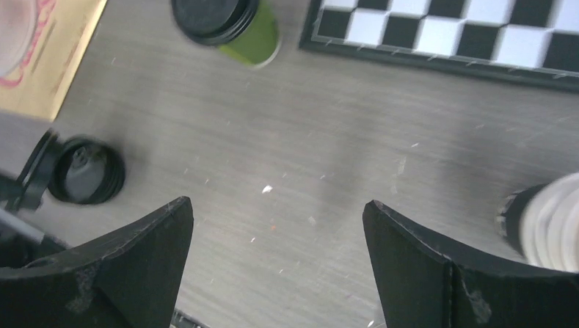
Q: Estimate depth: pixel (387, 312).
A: 11.6cm, roughly.
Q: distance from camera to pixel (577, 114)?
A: It's about 29.3cm away.
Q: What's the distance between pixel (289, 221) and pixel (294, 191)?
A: The distance is about 3.5cm.
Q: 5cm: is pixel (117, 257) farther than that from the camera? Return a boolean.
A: True
